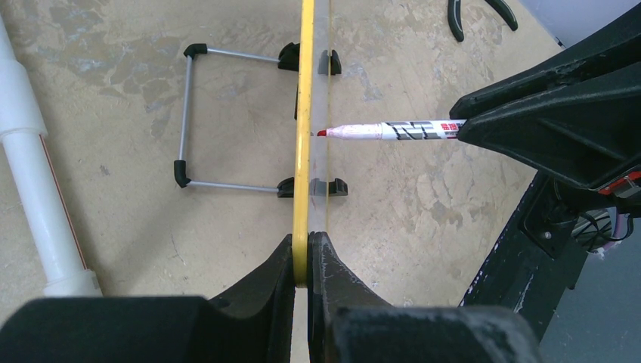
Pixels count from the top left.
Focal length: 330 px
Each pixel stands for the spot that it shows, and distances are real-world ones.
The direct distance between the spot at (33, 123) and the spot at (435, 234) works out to 40.6 cm.
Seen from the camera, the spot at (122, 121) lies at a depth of 30.9 cm.
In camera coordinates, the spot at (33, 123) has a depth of 26.4 cm.
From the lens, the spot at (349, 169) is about 37.1 cm away.
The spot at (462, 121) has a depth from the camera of 17.1 cm.
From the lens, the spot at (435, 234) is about 38.7 cm away.
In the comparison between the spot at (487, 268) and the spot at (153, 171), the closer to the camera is the spot at (153, 171).
